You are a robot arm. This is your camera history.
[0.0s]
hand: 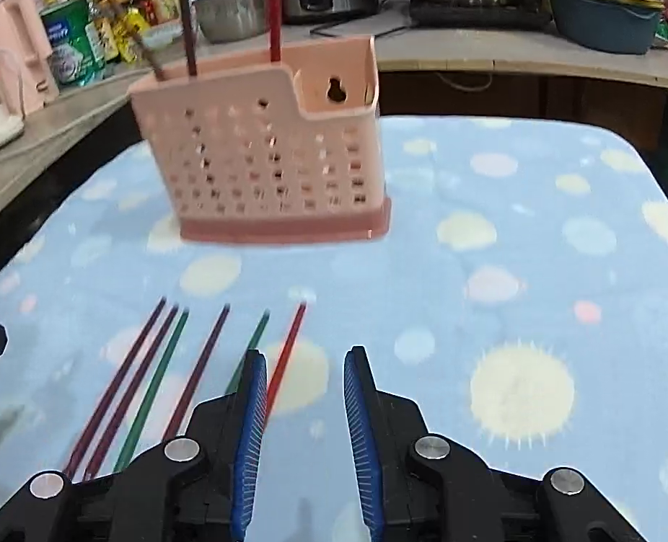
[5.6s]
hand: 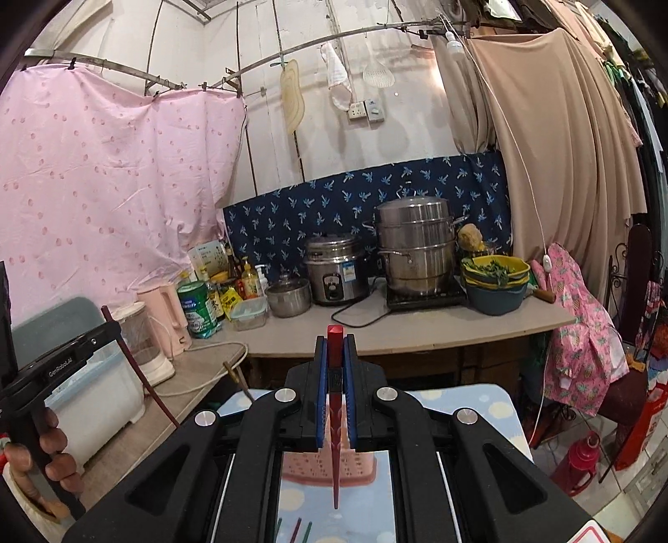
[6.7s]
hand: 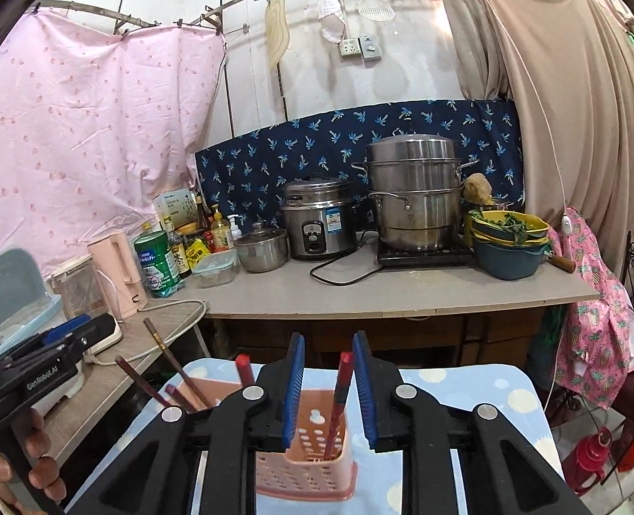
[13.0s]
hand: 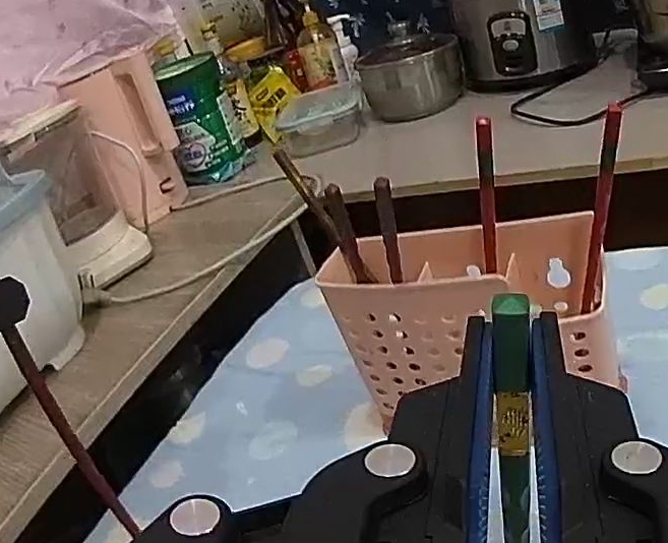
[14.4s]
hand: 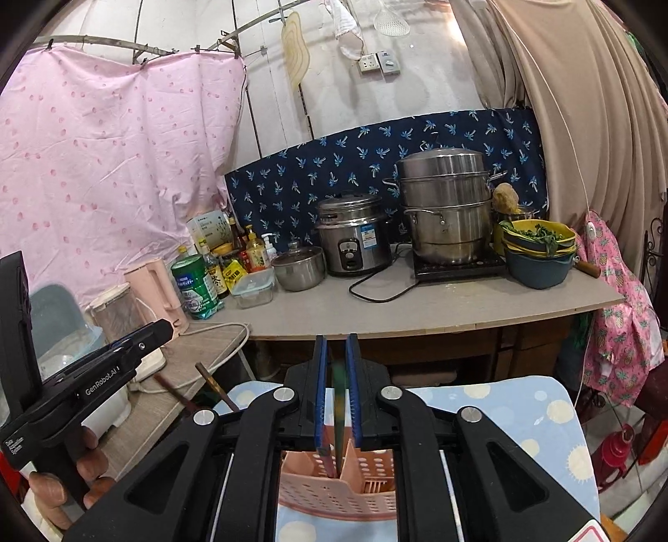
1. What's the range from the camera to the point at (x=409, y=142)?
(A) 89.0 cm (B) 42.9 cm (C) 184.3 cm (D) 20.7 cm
(A) 89.0 cm
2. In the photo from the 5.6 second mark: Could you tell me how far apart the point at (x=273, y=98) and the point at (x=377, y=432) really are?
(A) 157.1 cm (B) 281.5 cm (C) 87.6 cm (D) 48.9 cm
(A) 157.1 cm
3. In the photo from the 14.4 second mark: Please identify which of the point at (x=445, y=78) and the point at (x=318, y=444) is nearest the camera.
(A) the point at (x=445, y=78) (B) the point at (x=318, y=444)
(B) the point at (x=318, y=444)
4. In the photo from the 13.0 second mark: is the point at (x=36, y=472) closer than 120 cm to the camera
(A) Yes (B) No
(A) Yes
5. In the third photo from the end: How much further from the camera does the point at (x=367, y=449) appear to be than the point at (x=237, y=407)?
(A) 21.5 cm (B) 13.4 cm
(A) 21.5 cm
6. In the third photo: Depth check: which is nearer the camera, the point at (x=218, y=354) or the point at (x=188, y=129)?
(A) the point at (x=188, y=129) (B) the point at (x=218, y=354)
(B) the point at (x=218, y=354)
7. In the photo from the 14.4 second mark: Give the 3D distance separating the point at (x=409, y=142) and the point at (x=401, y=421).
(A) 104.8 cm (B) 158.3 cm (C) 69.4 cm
(A) 104.8 cm
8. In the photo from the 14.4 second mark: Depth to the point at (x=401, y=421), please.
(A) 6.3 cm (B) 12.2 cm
(A) 6.3 cm
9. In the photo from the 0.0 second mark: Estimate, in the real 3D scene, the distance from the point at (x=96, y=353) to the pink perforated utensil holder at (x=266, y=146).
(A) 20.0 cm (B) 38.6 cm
(A) 20.0 cm
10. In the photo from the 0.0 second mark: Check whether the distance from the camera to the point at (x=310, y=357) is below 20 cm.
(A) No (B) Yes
(A) No
